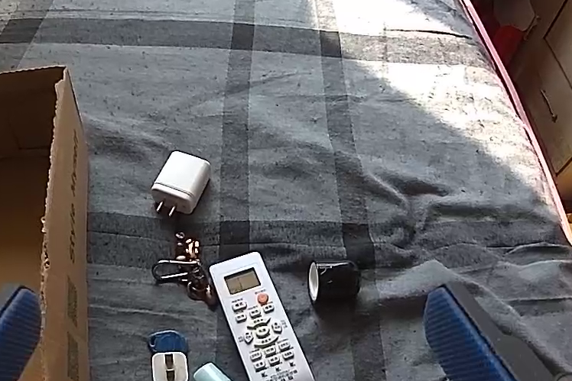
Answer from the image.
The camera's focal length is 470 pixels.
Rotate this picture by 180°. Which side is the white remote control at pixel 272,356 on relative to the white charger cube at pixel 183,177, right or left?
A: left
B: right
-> A: left
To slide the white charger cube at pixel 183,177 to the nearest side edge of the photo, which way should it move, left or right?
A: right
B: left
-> B: left
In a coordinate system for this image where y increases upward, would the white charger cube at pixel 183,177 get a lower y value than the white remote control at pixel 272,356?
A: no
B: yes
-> A: no
